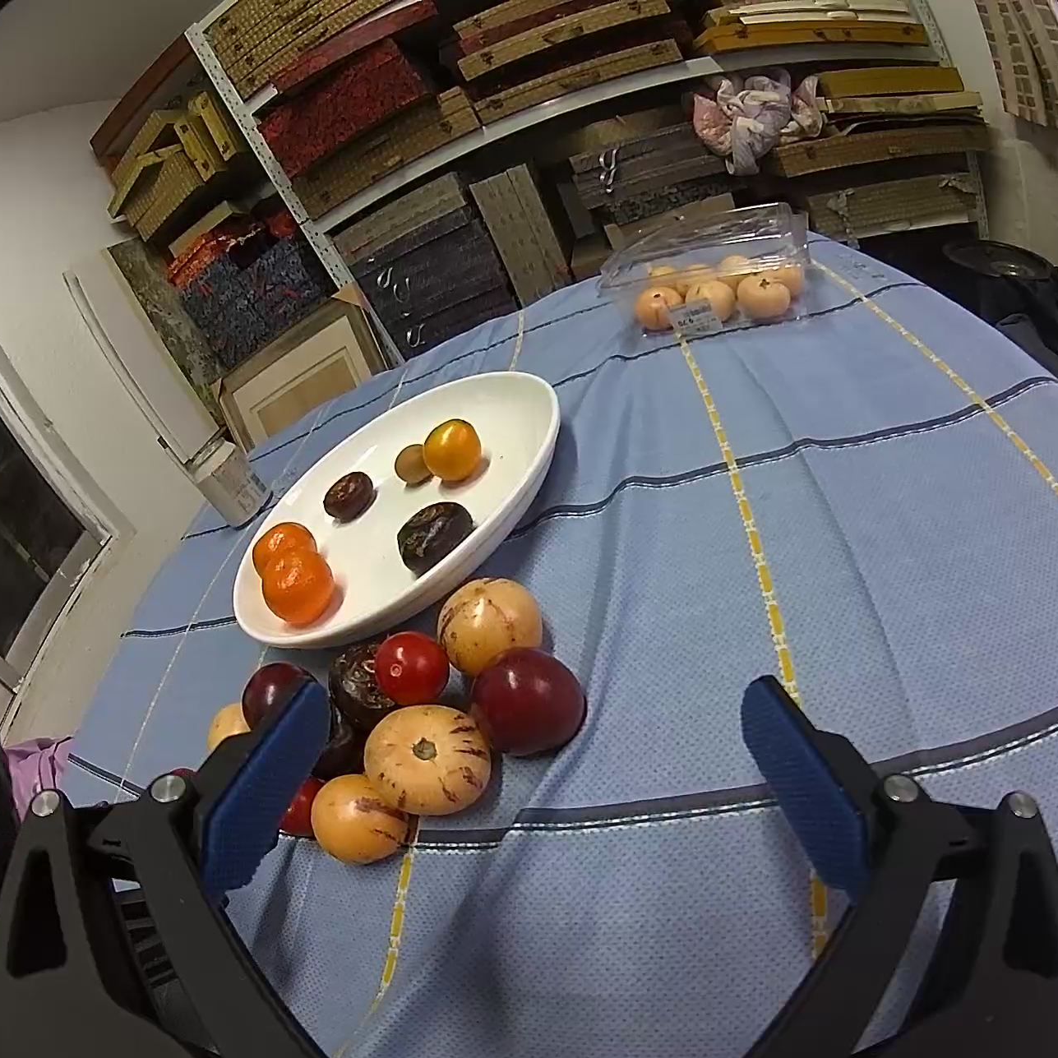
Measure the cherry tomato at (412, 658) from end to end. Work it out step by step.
True size ≈ 2.9 cm
Edges: (412, 631), (412, 704)
Size in pixels = 704 - 631 = 73 px
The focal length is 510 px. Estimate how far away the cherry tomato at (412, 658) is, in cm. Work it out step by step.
Distance from the camera = focal length · true size / size in pixels = 510 · 2.9 / 73 = 20.3 cm
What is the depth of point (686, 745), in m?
0.158
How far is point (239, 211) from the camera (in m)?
1.250
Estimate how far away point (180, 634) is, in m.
0.389
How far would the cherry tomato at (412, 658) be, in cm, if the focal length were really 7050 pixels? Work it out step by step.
Distance from the camera = focal length · true size / size in pixels = 7050 · 2.9 / 73 = 280.1 cm
